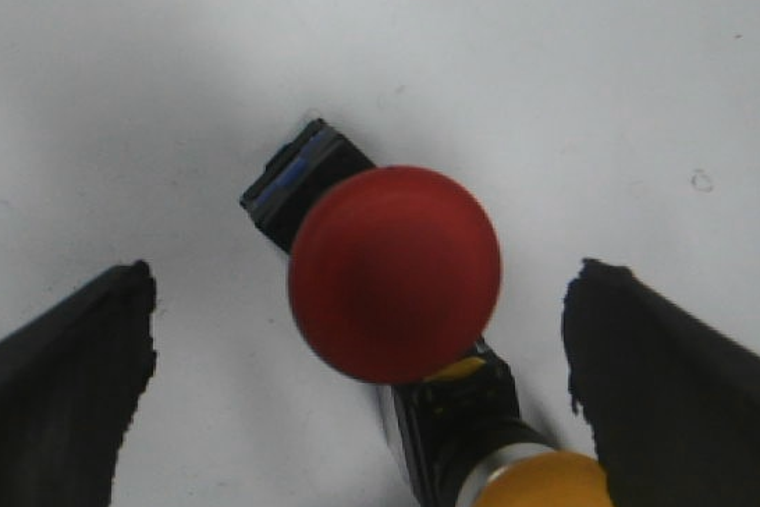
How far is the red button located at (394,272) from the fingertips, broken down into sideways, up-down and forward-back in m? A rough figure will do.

right 0.01 m, up 0.01 m, forward 0.01 m

